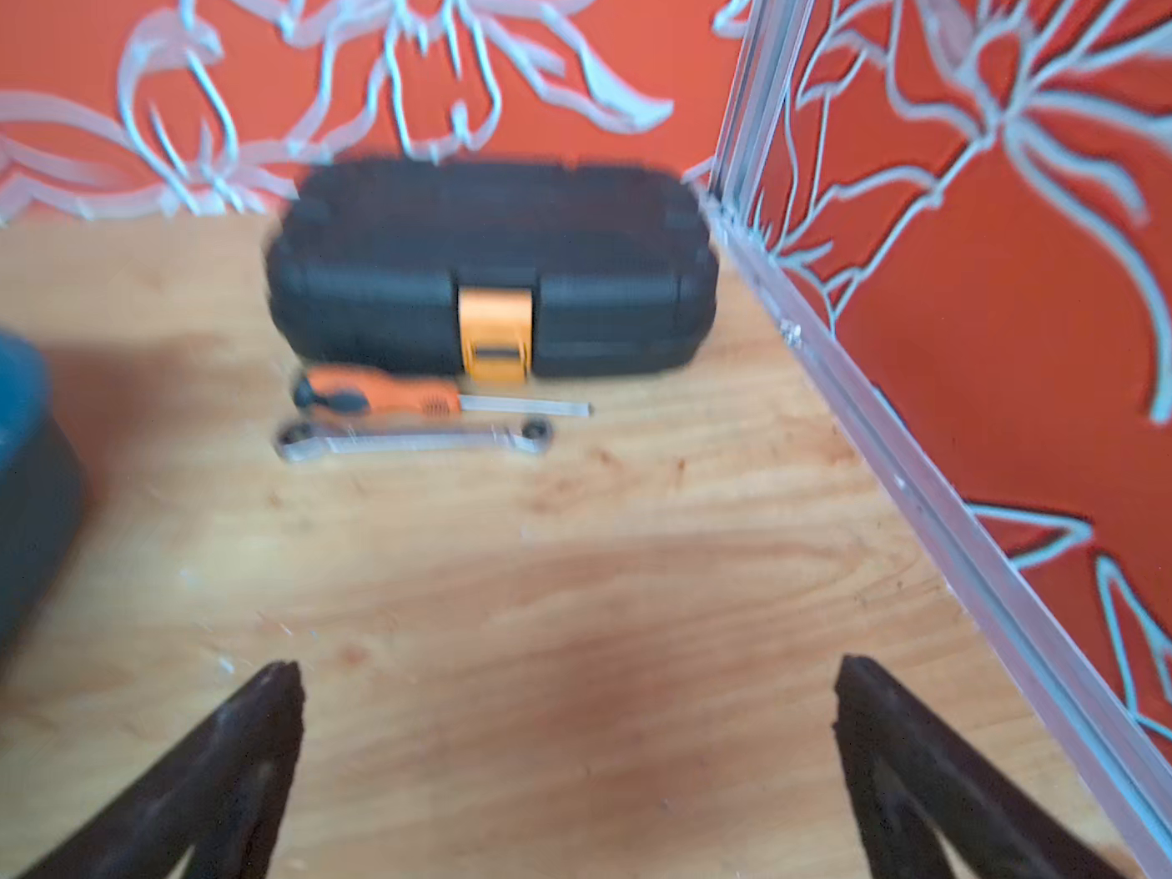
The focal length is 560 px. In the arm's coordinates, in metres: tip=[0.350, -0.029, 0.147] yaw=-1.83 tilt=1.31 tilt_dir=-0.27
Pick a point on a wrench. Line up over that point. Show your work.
Wrench: pixel (312, 438)
Where the gripper would land: (558, 865)
Error right in the image: about -0.127 m
Error up in the image: about 0.152 m
Image right, in the arm's axes = (cos(yaw), sin(yaw)) = (cos(-1.83), sin(-1.83)) = (-0.256, -0.967)
Image up, in the arm's axes = (-sin(yaw), cos(yaw)) = (0.967, -0.256)
Move = error right * image right + error up * image up = -0.127 * (-0.256, -0.967) + 0.152 * (0.967, -0.256) = (0.179, 0.084) m
Target = tip + move = (0.350, -0.029) + (0.179, 0.084) = (0.529, 0.055) m
Length of the move = sqrt(0.179^2 + 0.084^2) = 0.198 m
Lined up before the move (within 0.02 m)? 0.198 >= 0.02, so no
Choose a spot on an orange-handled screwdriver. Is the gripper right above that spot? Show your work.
Orange-handled screwdriver: pixel (345, 389)
Where the gripper would land: (558, 865)
Error right in the image: about -0.112 m
Error up in the image: about 0.169 m
Image right, in the arm's axes = (cos(yaw), sin(yaw)) = (cos(-1.83), sin(-1.83)) = (-0.256, -0.967)
Image up, in the arm's axes = (-sin(yaw), cos(yaw)) = (0.967, -0.256)
Move = error right * image right + error up * image up = -0.112 * (-0.256, -0.967) + 0.169 * (0.967, -0.256) = (0.192, 0.065) m
Target = tip + move = (0.350, -0.029) + (0.192, 0.065) = (0.542, 0.036) m
Length of the move = sqrt(0.192^2 + 0.065^2) = 0.203 m
Lined up (within 0.02 m)? 0.203 >= 0.02, so no
